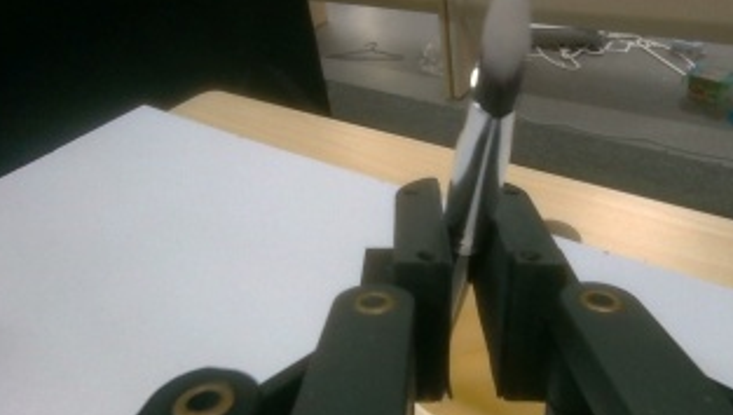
Q: The slim brush — depth?
A: Approx. 3.1 inches.
